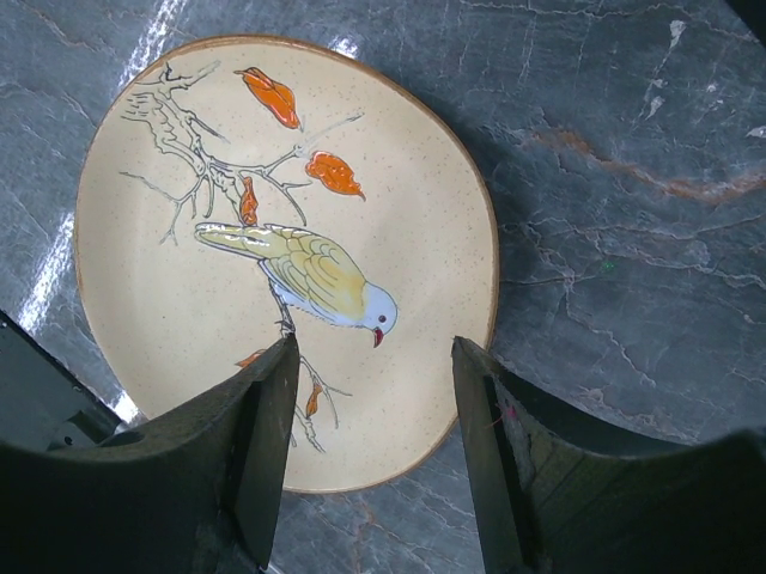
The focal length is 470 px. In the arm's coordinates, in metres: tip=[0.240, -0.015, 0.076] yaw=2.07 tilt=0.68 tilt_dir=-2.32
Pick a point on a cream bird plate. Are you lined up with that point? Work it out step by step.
Cream bird plate: pixel (272, 191)
Spot straight below the gripper: (407, 308)
Offset right in the image ≈ -0.062 m
Offset up in the image ≈ 0.049 m
Image right, in the arm's axes = (cos(yaw), sin(yaw)) = (cos(2.07), sin(2.07)) = (-0.479, 0.878)
Image up, in the arm's axes = (-sin(yaw), cos(yaw)) = (-0.878, -0.479)
Move = offset right × image right + offset up × image up = -0.062 × (-0.479, 0.878) + 0.049 × (-0.878, -0.479) = (-0.013, -0.078) m
New position = tip + move = (0.240, -0.015) + (-0.013, -0.078) = (0.227, -0.093) m
Distance to move = √((-0.013)² + (-0.078)²) = 0.079 m
Lined up (within 0.02 m)? 0.079 ≥ 0.02, so no
